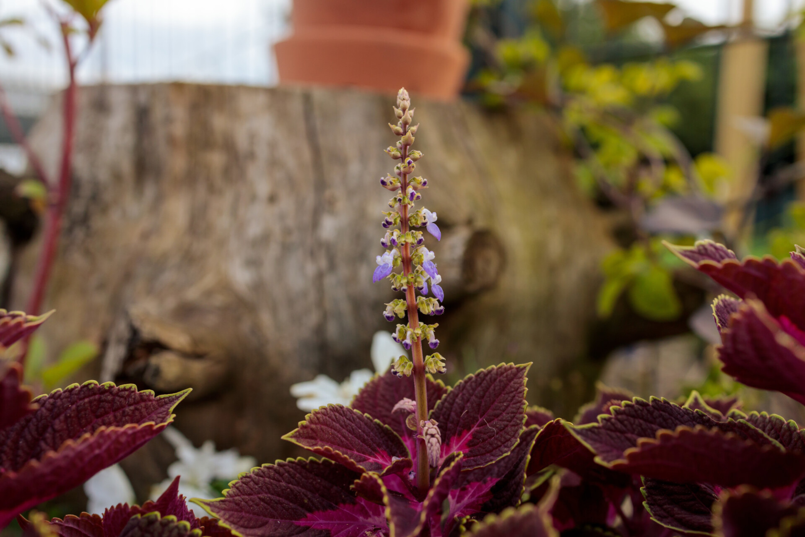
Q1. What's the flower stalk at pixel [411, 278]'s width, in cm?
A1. About 2.1cm, judging by the image.

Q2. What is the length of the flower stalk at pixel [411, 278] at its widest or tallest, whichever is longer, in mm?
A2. It comes to about 129mm.

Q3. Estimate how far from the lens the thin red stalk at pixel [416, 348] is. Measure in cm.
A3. Maybe 25.0cm.

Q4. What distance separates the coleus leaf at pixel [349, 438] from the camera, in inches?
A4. The depth is 10.8in.

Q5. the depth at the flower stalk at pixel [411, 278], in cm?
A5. Estimated at 24.9cm.

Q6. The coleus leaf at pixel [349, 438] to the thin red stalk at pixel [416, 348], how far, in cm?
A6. Straight line: 4.8cm.

